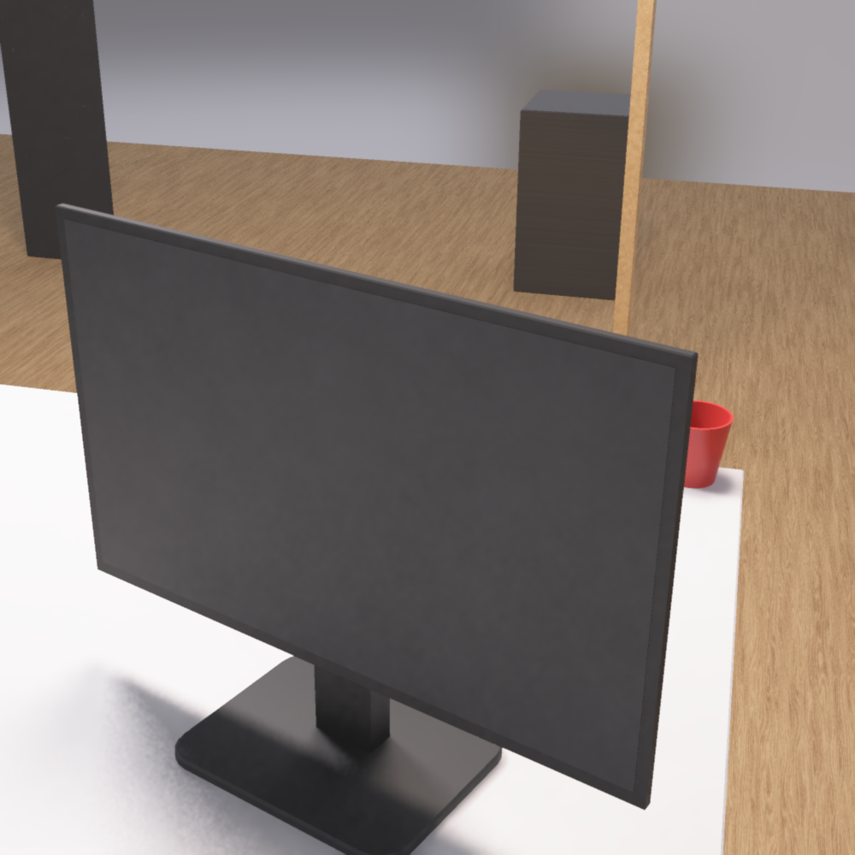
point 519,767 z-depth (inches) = 39.4
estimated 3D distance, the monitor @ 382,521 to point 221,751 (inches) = 9.9
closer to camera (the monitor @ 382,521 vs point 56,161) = monitor @ 382,521
